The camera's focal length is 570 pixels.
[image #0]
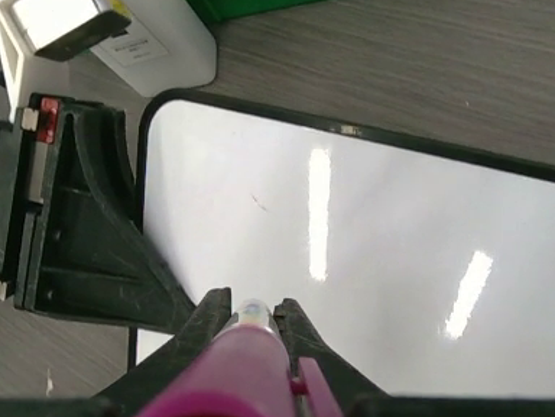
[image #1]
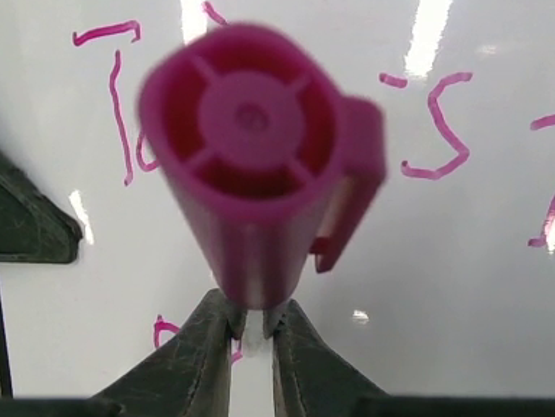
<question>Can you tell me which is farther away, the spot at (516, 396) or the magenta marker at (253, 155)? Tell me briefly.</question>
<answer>It would be the spot at (516, 396).</answer>
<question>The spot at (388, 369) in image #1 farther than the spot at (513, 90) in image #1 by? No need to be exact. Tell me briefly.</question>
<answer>The spot at (388, 369) in image #1 is 1 inch farther back.</answer>
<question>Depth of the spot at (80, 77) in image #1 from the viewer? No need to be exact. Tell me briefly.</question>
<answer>Approximately 8 inches.</answer>
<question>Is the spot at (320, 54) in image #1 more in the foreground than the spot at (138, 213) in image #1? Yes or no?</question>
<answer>Yes</answer>
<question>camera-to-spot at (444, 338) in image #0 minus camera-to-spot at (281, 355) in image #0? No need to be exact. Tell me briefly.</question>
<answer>Depth difference is 5 inches.</answer>
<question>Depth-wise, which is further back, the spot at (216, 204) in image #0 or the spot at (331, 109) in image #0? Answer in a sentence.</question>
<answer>The spot at (331, 109) in image #0 is the more distant one.</answer>
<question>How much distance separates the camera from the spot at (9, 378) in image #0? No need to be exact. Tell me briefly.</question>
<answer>It's 18 inches away.</answer>
